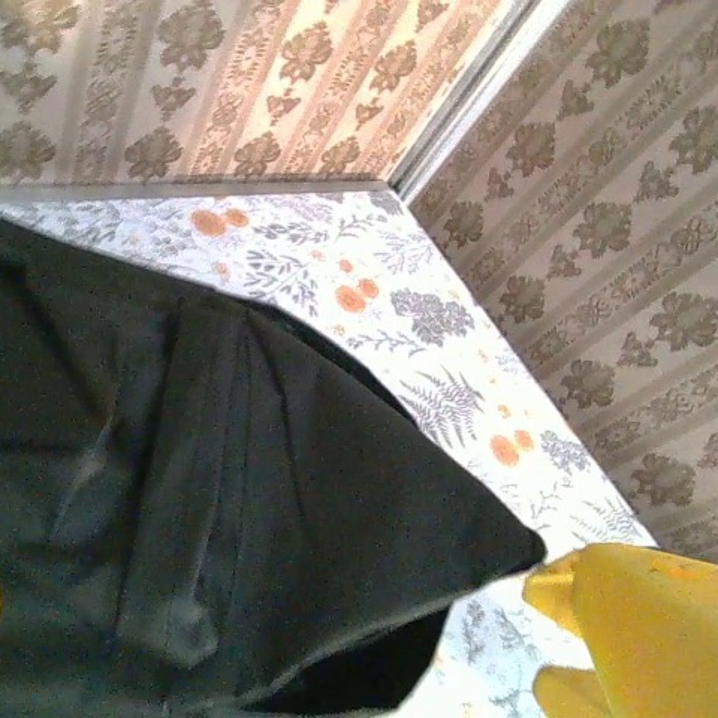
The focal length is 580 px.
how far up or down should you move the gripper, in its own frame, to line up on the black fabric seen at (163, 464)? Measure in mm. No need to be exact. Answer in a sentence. The up/down offset of the black fabric seen at (163, 464) from the tool axis, in gripper coordinates, is 111 millimetres down.
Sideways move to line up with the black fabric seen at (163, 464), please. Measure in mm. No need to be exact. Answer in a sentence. The side offset from the fingertips to the black fabric seen at (163, 464) works out to 60 millimetres to the left.
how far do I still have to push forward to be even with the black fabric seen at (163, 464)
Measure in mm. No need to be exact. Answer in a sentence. Along where the gripper points, the separation between its tips and the black fabric seen at (163, 464) is 181 millimetres.
